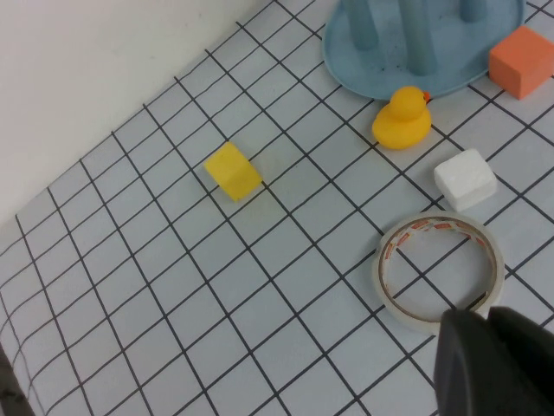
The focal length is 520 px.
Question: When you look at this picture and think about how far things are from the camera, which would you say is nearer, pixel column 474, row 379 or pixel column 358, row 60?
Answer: pixel column 474, row 379

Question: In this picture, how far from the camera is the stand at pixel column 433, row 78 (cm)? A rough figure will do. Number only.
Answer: 48

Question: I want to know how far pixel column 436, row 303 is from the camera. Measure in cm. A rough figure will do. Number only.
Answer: 39

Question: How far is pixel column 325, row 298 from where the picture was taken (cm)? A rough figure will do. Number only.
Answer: 43

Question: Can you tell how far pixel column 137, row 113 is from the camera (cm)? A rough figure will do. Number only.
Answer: 62

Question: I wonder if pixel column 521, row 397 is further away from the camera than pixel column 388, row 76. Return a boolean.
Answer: false

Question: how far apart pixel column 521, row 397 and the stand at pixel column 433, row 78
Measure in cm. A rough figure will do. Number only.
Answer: 45

